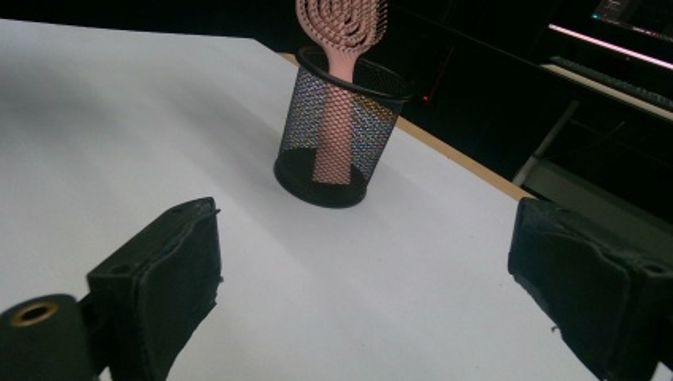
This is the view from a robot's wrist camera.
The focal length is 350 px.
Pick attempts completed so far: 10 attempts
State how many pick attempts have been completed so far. 10 pick attempts have been completed so far.
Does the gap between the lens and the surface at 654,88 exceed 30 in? yep
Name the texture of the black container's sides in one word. Mesh
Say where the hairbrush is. In the black holder
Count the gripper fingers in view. Two fingers
